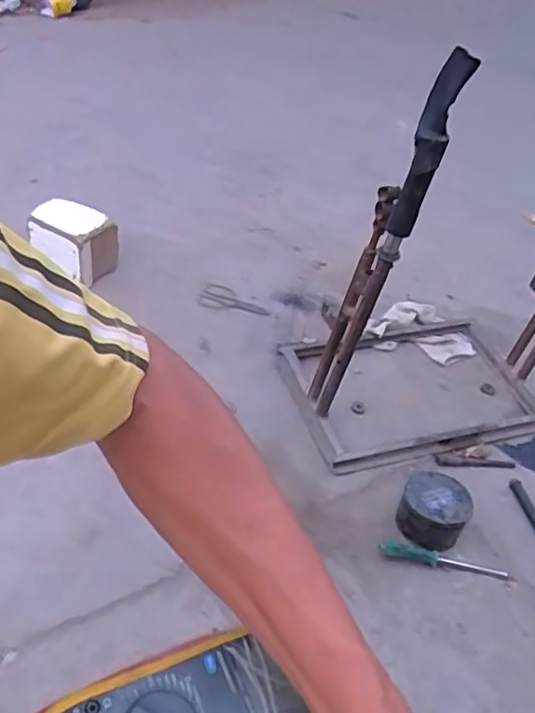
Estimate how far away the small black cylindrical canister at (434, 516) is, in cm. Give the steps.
Opposite edges: (450, 476), (417, 545)
Physical span: about 14.9 cm
Span in the image = sqrt((450 - 417)^2 + (545 - 476)^2) = 76 px
Focal length: about 620 px
Distance = focal length * physical span / span in the image = 620 * 14.9 / 76 = 121.6 cm
